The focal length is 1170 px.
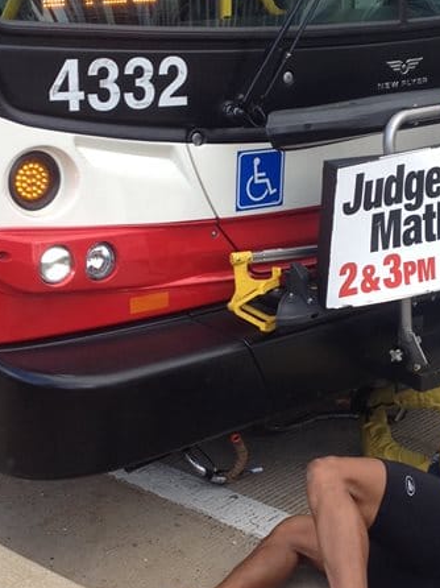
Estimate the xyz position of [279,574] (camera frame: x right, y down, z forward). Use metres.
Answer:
(0.18, 0.85, 3.55)

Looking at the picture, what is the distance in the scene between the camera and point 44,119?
11.1ft

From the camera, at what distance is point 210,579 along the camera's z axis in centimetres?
379

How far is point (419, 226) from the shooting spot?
150 inches

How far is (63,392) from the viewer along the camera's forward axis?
3.33 meters

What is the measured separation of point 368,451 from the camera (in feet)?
14.2

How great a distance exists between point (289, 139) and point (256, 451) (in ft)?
4.91

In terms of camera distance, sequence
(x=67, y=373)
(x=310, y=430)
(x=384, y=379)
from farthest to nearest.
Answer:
1. (x=310, y=430)
2. (x=384, y=379)
3. (x=67, y=373)

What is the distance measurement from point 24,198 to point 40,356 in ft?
1.51

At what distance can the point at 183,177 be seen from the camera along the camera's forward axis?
3645 mm

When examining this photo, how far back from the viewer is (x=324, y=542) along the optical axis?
330 cm

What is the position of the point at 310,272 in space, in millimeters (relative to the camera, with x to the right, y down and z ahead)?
(297, -71, 3851)

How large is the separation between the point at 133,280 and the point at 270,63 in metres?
0.81

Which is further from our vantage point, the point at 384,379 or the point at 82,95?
the point at 384,379

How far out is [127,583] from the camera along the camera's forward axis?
378cm

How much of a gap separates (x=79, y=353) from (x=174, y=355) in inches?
11.0

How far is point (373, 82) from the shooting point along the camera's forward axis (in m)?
3.99

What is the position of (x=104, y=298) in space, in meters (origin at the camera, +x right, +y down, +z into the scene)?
(-0.35, 0.01, 3.59)

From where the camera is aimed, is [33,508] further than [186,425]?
Yes

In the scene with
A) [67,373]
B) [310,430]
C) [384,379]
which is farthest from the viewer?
[310,430]

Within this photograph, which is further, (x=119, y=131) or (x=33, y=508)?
(x=33, y=508)

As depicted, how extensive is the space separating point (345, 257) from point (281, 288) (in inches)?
9.8

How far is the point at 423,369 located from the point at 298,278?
62 centimetres
